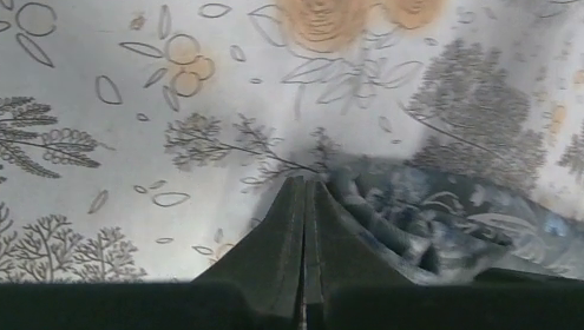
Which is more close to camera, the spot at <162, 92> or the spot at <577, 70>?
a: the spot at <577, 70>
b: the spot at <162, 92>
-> b: the spot at <162, 92>
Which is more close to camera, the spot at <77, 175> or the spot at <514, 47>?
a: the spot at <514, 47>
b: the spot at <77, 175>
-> b: the spot at <77, 175>
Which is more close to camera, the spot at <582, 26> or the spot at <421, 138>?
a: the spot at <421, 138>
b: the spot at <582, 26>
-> a: the spot at <421, 138>
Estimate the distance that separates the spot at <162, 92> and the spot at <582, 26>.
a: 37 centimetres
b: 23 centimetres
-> b: 23 centimetres
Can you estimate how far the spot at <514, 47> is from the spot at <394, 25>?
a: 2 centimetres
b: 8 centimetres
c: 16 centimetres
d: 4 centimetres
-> b: 8 centimetres
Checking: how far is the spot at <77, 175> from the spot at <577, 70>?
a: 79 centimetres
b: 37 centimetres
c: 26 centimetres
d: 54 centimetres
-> c: 26 centimetres
